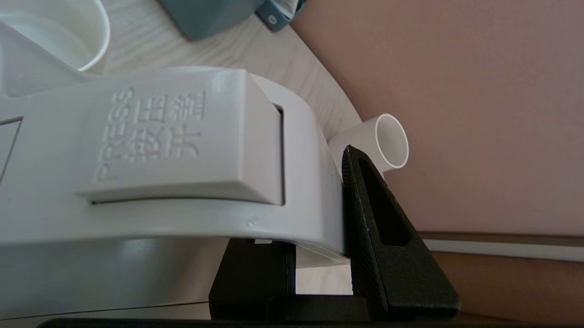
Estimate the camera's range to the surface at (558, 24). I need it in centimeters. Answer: About 33.0 centimeters.
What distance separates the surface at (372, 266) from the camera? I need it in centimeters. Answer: About 7.0 centimeters.
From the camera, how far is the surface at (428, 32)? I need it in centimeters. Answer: About 39.6 centimeters.
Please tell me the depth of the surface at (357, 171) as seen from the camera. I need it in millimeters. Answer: About 95 millimeters.
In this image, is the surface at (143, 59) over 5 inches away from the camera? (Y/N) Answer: Y.
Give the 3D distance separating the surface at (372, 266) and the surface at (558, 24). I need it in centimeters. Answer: About 42.6 centimeters.
